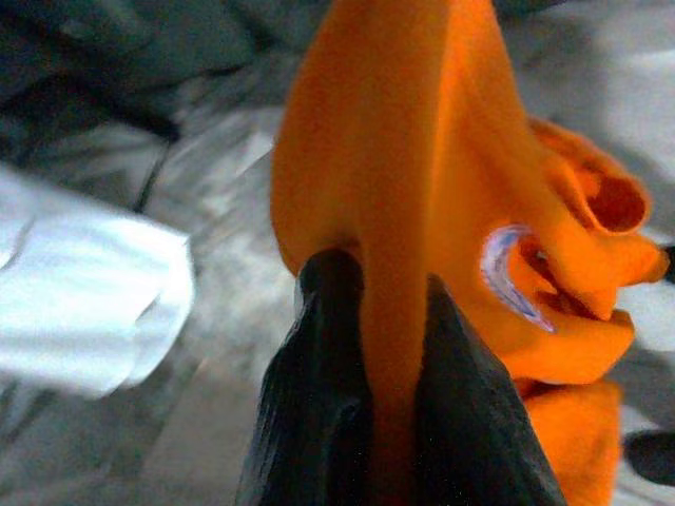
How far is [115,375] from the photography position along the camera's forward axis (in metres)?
0.682

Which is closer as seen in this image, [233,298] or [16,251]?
[16,251]

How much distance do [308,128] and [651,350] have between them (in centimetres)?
74.8

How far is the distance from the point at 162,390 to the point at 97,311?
0.370 m

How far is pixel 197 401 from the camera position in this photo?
3.144ft

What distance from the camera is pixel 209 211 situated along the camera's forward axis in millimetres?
1110

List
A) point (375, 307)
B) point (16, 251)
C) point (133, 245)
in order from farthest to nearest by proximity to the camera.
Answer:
point (133, 245) → point (16, 251) → point (375, 307)

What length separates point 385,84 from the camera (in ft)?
0.216

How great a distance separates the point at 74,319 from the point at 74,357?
70 mm

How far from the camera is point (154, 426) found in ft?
3.241

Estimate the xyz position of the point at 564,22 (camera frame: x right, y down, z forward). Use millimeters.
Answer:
(482, -488, 901)

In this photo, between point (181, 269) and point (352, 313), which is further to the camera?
point (181, 269)

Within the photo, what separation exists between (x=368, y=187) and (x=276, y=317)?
0.889 meters

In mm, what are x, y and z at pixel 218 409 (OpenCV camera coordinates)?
(-262, 346, 928)

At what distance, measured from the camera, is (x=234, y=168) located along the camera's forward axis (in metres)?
1.110

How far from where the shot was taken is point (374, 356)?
6.1 cm

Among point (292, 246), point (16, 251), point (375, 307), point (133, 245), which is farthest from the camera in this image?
point (133, 245)

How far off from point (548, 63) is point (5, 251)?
1.050 metres

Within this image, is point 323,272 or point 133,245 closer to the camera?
point 323,272

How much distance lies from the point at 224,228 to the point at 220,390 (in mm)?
390

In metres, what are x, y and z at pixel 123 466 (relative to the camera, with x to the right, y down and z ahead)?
(-0.503, 0.505, 0.992)

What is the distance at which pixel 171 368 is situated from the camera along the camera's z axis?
1.020 meters

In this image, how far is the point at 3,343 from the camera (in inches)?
22.26
